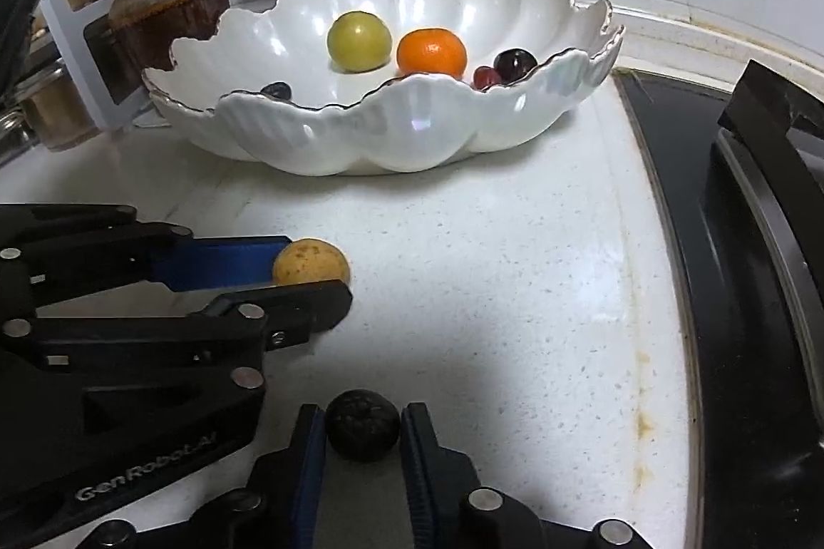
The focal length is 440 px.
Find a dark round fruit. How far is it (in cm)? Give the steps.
Position in the image: (361, 423)
Edges: (362, 389), (362, 462)
Size in the image = 462 - 389 = 73 px
Real size: about 2.1 cm
Depth = focal length * real size / size in the image = 440 * 2.1 / 73 = 12.7 cm
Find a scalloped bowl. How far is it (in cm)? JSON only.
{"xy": [341, 124], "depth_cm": 15.0}
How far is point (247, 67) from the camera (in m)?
0.29
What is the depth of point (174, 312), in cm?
18.0
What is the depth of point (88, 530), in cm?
11.8
